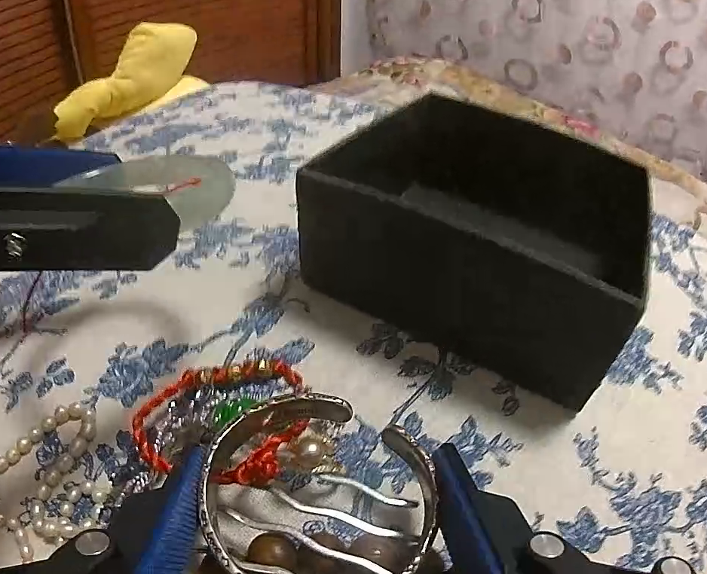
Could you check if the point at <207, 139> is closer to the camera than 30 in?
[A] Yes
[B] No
[A] Yes
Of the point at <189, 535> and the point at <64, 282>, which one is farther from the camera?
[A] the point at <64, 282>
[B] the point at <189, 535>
[A] the point at <64, 282>
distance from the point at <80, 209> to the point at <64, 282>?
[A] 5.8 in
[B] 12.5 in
[A] 5.8 in
